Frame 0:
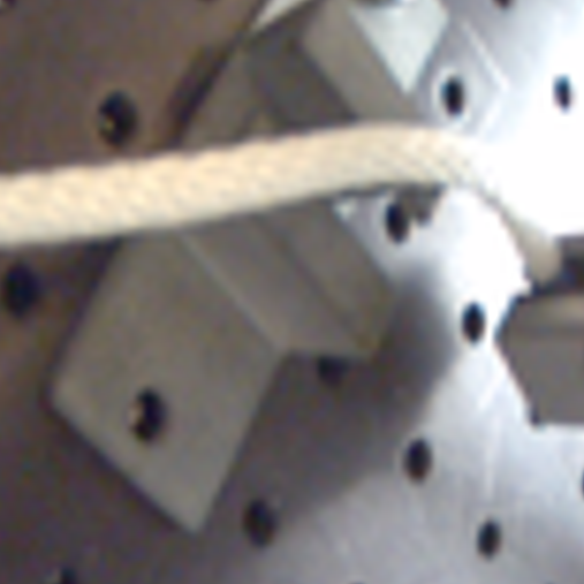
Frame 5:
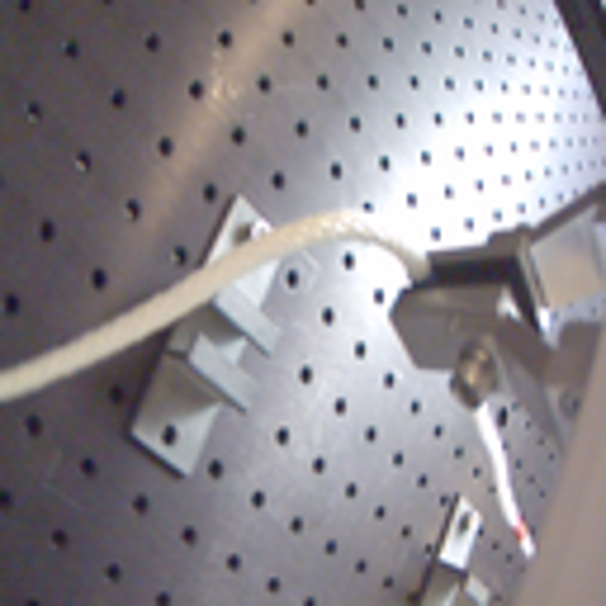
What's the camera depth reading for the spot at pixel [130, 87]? 18.2 cm from the camera.
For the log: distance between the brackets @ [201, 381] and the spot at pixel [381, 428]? approx 11.1 cm
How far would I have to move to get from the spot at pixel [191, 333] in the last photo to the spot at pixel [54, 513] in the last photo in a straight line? About 7.6 cm apart.
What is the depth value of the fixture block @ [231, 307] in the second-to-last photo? I'd estimate 12.5 cm.
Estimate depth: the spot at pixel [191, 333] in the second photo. Roughly 19.4 cm from the viewpoint.
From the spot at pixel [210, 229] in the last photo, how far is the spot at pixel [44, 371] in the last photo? Approximately 9.1 cm.
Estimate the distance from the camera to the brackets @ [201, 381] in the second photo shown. Estimated at 18.6 cm.
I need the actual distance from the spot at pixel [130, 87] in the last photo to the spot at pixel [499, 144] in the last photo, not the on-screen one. I get 25.4 cm.
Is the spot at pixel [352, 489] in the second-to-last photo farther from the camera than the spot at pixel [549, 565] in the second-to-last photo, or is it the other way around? The spot at pixel [549, 565] in the second-to-last photo is more distant.
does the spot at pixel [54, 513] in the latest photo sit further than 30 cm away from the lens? No.
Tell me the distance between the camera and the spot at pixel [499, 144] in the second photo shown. Approximately 32.8 cm.
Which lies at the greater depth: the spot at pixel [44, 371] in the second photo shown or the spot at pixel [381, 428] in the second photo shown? The spot at pixel [381, 428] in the second photo shown sits farther back.
